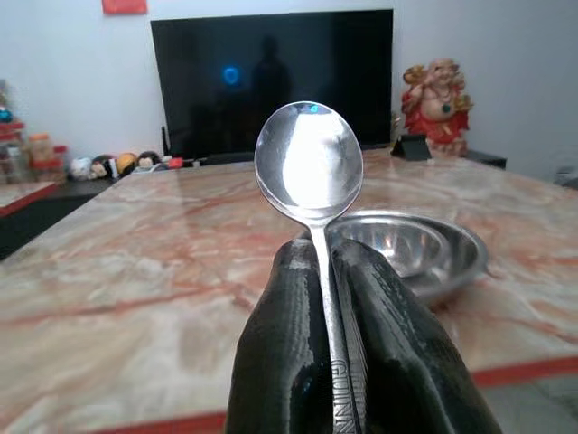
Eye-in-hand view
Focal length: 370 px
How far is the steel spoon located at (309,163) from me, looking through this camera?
~13 cm
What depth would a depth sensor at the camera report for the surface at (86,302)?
~37 cm
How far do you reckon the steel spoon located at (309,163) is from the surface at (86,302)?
~34 cm
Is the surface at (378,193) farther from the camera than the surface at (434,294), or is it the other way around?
the surface at (378,193)
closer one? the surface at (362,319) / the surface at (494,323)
the surface at (362,319)
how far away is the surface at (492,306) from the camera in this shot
~31 cm
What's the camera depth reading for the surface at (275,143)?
~13 cm
